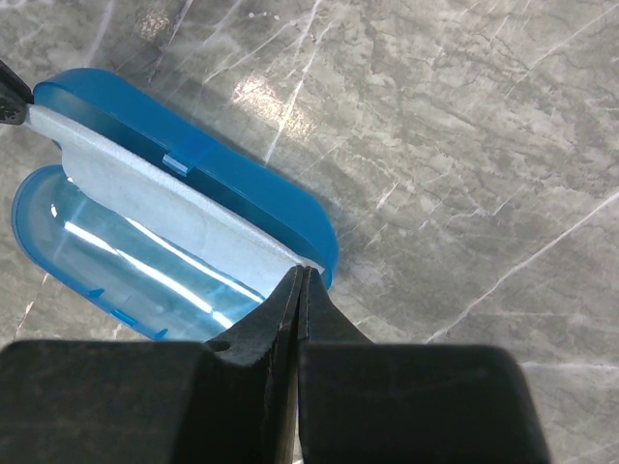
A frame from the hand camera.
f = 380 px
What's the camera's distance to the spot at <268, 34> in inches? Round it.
~8 inches
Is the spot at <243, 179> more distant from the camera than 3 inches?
Yep
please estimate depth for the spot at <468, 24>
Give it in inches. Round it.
~7 inches
